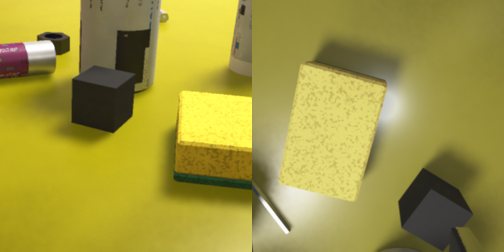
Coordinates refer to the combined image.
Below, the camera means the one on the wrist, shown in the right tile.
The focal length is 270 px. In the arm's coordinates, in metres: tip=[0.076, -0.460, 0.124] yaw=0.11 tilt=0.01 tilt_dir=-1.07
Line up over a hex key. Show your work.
Hex key: at (259, 193)
Where the gripper would land: (363, 155)
Error right in the image ~ -0.091 m
Error up in the image ~ -0.045 m
Image right, in the arm's axes = (cos(yaw), sin(yaw)) = (cos(0.11), sin(0.11)) = (0.994, 0.110)
Image up, in the arm's axes = (-sin(yaw), cos(yaw)) = (-0.110, 0.994)
Move = error right * image right + error up * image up = -0.091 * (0.994, 0.110) + (-0.045) * (-0.110, 0.994) = (-0.086, -0.055) m
New position = tip + move = (0.076, -0.460) + (-0.086, -0.055) = (-0.010, -0.515) m
Distance to move = sqrt((-0.086)**2 + (-0.055)**2) = 0.102 m
Lined up already (within 0.02 m)? 0.102 >= 0.02, so no
